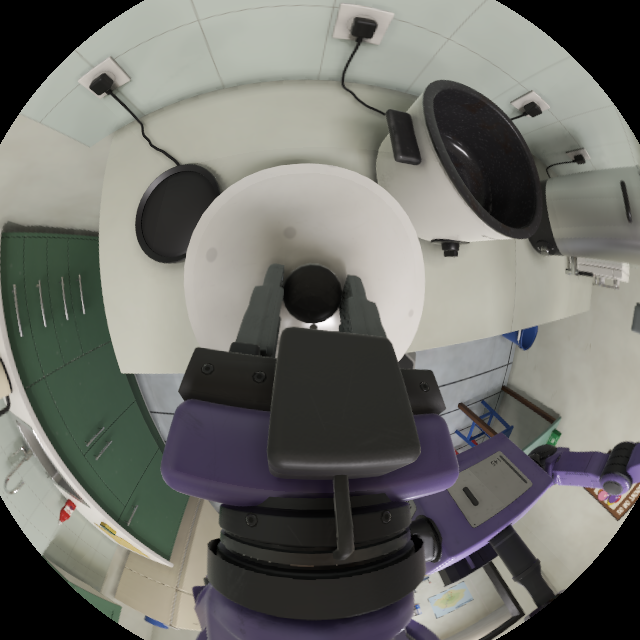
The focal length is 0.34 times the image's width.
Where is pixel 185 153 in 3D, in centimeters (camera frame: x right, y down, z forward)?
(-25.3, -31.3, 27.4)

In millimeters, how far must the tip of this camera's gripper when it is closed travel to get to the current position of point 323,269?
17

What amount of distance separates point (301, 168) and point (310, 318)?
0.139m

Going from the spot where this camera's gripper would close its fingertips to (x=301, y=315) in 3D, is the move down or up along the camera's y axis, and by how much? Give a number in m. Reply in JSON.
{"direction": "down", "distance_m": 0.022}

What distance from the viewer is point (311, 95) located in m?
0.272

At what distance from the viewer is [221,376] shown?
6.4 cm

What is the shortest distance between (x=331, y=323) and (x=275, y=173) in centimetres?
14.5

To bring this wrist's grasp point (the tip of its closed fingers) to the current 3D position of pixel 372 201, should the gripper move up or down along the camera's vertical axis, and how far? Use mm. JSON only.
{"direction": "up", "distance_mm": 84}

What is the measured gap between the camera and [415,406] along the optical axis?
69mm

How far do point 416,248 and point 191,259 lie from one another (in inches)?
8.53

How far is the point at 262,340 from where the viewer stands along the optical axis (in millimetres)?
92

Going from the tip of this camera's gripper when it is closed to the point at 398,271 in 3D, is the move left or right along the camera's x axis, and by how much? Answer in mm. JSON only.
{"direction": "right", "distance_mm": 77}

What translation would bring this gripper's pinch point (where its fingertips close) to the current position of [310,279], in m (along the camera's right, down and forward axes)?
(-0.001, -0.002, -0.014)

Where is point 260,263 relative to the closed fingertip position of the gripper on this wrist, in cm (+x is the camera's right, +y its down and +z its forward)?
(-4.2, -2.0, 0.8)

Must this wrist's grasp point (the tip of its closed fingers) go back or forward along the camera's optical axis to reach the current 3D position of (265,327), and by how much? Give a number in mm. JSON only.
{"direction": "back", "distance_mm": 58}

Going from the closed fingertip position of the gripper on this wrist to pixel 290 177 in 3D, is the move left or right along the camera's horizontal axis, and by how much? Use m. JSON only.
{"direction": "left", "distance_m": 0.021}

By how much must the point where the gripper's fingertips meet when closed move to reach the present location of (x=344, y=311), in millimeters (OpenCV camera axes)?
(21, 19, -12)

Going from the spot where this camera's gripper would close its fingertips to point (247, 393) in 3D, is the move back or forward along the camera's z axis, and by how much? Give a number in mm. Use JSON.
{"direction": "back", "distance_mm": 94}

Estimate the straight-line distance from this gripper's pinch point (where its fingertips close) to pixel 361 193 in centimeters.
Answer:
10.1

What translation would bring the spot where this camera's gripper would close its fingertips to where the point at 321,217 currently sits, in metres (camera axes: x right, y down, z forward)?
(0.006, -0.058, 0.009)
